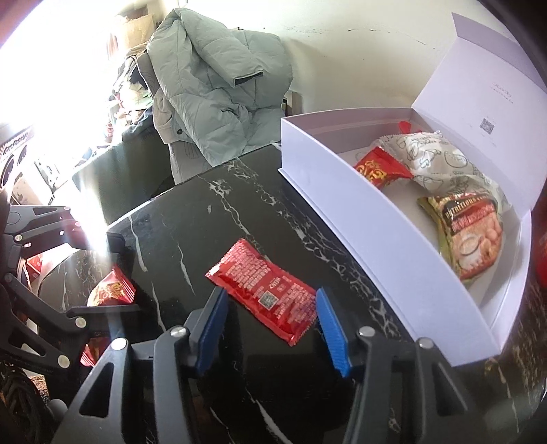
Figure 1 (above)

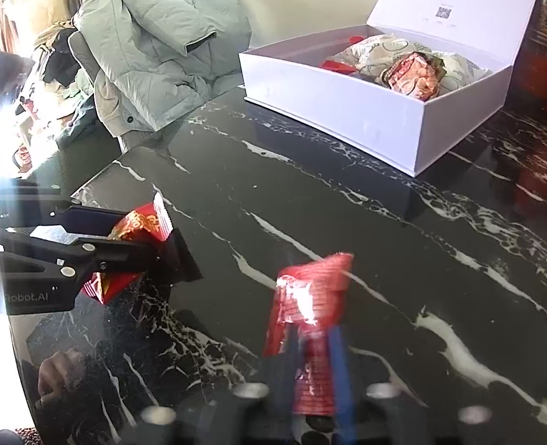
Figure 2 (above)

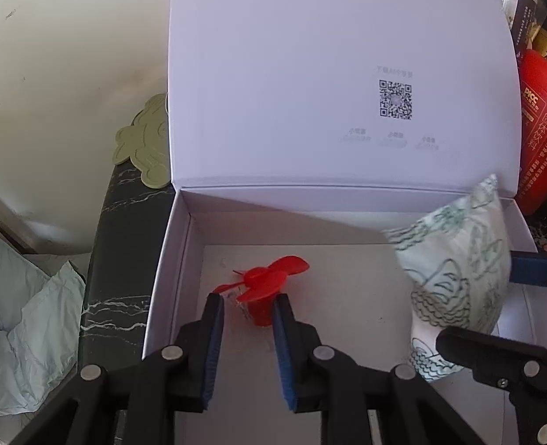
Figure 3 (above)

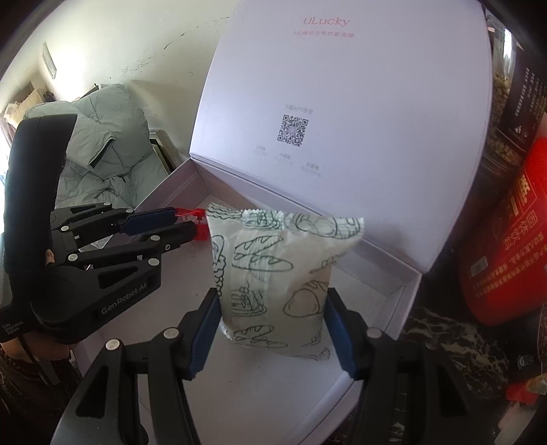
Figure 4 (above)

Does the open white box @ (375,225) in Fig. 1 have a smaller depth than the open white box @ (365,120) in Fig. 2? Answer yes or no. yes
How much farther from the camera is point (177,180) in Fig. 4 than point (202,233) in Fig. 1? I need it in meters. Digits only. 0.027
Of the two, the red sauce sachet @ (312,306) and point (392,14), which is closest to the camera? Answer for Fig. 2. red sauce sachet @ (312,306)
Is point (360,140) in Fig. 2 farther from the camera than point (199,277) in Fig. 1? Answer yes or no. yes
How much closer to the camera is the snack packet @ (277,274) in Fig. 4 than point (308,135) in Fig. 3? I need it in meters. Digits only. 0.028
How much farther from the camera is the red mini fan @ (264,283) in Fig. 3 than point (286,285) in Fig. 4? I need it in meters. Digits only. 0.023
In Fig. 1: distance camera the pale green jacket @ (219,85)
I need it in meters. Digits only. 0.530
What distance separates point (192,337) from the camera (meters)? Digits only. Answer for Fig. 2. 0.147
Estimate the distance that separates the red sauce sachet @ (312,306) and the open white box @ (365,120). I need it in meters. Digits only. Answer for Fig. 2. 0.150
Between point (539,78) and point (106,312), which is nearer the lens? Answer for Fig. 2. point (106,312)
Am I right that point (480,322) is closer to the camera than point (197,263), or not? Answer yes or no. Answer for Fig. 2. yes
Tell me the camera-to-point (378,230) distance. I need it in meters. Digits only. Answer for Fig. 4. 0.110
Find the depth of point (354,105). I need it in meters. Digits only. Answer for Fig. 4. 0.095
